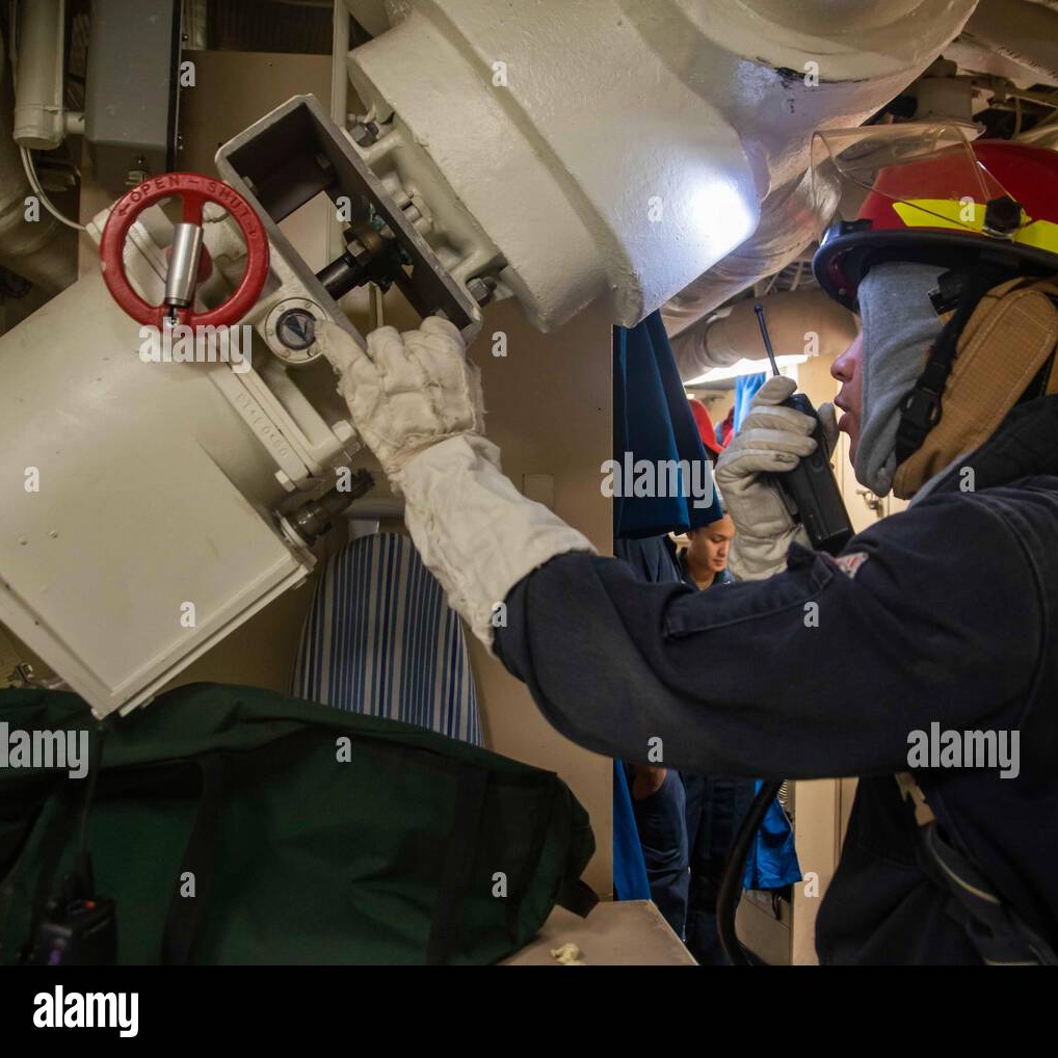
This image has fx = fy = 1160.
The red firefighter helmet at pixel (999, 217) lies at roughly 41.5 inches from the camera.
Measured across, the red valve handwheel comes to 5.1 inches.
Straight-line distance, the red valve handwheel at pixel (191, 215) to the white firefighting glove at pixel (446, 465): 10.7 inches.
Of the black cable at pixel (738, 869) and the red valve handwheel, the one farther from the camera is the black cable.
